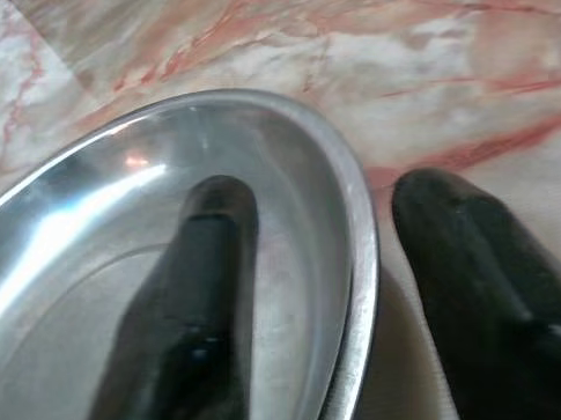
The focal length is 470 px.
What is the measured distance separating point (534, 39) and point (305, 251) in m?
0.12

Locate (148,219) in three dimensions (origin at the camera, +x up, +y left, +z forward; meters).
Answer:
(-0.004, 0.055, 0.195)

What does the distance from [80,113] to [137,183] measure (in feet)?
0.49

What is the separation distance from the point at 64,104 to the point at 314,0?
0.650ft

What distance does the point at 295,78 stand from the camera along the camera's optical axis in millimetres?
228

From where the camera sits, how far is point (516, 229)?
7.3cm

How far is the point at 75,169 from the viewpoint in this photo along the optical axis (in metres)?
0.20

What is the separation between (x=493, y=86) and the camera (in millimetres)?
167

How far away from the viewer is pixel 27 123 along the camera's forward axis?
0.35 m

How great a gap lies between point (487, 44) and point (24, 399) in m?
0.22

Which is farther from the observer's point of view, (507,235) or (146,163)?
(146,163)

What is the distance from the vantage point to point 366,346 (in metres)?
0.08

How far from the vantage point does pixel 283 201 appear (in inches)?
6.25

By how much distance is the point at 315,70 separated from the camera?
0.23 metres

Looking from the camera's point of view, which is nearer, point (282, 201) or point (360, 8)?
point (282, 201)

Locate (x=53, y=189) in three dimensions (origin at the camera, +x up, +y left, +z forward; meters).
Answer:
(0.009, 0.097, 0.200)

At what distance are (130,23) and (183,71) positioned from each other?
0.16 meters

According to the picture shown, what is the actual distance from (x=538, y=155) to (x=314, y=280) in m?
0.08

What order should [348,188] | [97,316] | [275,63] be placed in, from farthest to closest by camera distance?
[275,63]
[97,316]
[348,188]

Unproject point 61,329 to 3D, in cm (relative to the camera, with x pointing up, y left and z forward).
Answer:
(-4.7, 8.6, 18.3)

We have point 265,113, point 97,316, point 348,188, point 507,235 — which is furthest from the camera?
point 97,316

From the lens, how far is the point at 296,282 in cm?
14.2

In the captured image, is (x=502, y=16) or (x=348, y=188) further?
(x=502, y=16)
